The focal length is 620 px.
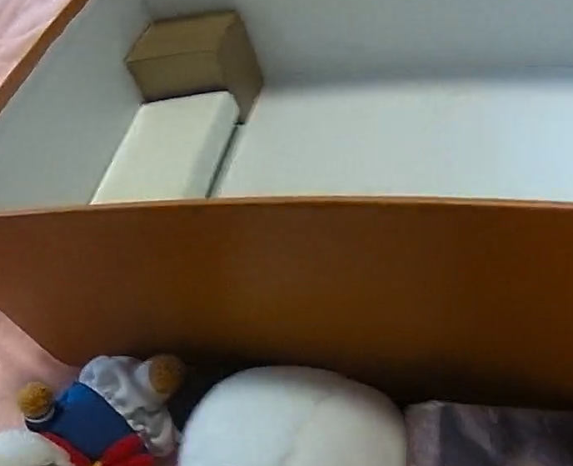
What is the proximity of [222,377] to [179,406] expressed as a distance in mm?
21

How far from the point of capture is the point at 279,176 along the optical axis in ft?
1.082

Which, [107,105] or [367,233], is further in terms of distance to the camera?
[107,105]

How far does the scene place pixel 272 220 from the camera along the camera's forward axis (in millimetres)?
163

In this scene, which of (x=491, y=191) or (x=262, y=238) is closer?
(x=262, y=238)

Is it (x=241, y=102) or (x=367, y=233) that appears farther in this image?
(x=241, y=102)

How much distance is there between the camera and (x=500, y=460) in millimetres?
179

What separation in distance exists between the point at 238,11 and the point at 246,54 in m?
0.027

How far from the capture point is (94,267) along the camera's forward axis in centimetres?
20.4

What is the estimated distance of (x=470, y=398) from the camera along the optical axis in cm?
21.0

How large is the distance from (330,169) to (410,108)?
0.196 feet

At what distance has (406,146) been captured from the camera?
12.52 inches

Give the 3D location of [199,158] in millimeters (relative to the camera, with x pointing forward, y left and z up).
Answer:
(326, 46, 40)

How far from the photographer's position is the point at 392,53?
351 millimetres

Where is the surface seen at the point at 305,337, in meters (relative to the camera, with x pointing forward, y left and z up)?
(0.205, -0.006, -0.035)

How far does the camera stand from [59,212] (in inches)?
7.21

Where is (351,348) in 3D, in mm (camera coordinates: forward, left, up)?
(203, -22, -38)

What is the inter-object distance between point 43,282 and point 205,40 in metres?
0.175

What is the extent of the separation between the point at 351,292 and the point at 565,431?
0.292 ft

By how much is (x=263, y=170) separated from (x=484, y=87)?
0.131m

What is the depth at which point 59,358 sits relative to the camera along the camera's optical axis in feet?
0.909
